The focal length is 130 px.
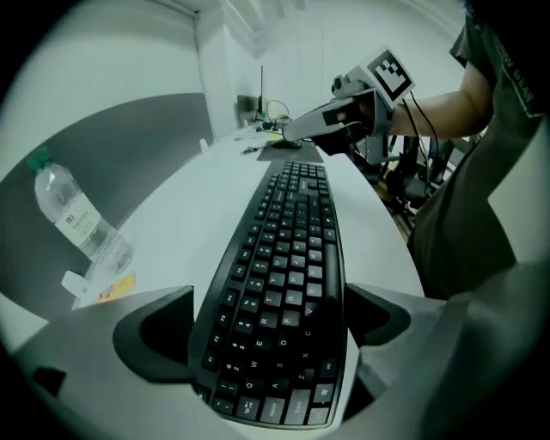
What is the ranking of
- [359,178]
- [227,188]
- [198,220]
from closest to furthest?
[198,220], [227,188], [359,178]

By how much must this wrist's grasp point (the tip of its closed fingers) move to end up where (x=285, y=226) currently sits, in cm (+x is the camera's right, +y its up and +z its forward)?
(0.7, 4.4, 7.9)

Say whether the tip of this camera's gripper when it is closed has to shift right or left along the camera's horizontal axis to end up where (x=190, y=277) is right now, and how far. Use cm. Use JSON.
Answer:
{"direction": "left", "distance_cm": 12.6}

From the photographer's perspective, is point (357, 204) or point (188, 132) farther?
point (188, 132)

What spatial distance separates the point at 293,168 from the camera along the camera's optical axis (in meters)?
0.330

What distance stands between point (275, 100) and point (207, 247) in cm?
197.6

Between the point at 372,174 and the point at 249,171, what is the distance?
1.416 meters

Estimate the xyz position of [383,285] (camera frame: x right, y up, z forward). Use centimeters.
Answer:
(15.7, -9.5, 14.4)

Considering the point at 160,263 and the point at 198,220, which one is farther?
the point at 198,220

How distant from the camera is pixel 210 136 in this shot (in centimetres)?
53.2

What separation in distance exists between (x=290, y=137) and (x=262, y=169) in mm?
213

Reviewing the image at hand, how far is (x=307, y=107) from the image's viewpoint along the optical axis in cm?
153.5

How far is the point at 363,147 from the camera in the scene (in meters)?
0.155

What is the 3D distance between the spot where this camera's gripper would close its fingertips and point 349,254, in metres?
0.130

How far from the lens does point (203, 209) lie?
24.7 centimetres

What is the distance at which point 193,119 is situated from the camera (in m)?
0.390

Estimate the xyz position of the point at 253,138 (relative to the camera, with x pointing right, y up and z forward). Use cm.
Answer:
(-11.7, 44.6, 63.5)

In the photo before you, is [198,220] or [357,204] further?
[357,204]

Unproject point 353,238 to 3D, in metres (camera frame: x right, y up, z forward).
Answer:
(0.137, -0.032, 0.206)

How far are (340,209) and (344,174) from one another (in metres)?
0.172

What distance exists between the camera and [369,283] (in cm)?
14.9

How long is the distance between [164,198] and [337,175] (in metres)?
0.484

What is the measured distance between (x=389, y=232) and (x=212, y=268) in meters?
0.329

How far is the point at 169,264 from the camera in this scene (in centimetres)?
16.1

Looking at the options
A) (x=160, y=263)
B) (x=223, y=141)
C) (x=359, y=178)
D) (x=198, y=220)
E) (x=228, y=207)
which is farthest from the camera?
(x=223, y=141)

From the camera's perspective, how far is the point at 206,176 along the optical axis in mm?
344

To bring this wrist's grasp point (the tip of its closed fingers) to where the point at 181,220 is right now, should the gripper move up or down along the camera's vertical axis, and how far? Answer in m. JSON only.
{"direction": "up", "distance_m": 0.053}
